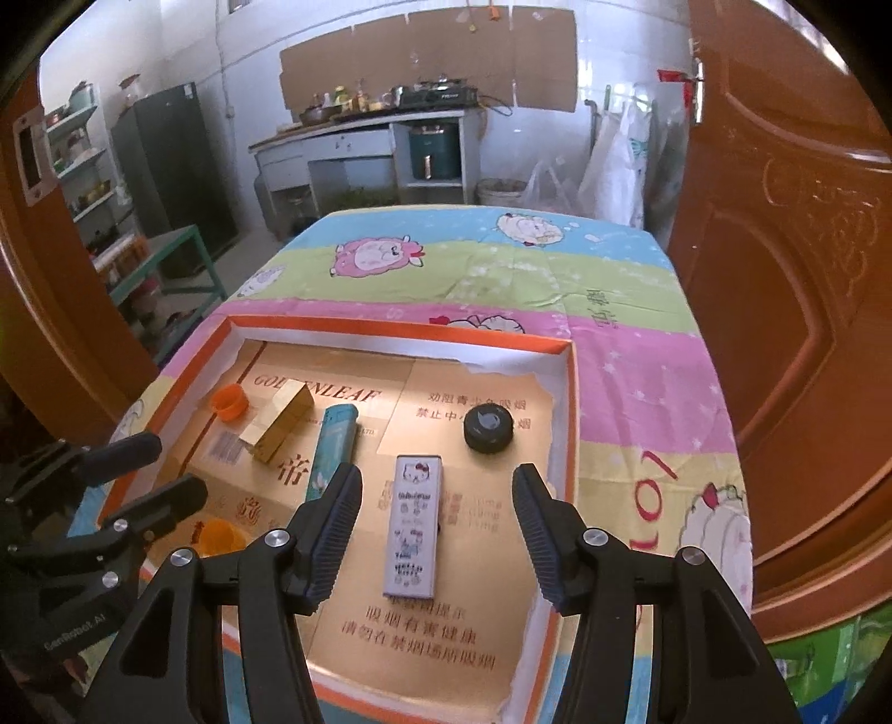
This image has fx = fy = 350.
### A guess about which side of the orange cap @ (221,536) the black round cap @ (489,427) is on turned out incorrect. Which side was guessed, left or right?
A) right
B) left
B)

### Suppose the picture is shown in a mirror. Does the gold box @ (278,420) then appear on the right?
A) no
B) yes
B)

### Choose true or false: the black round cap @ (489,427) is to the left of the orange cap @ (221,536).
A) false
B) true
A)

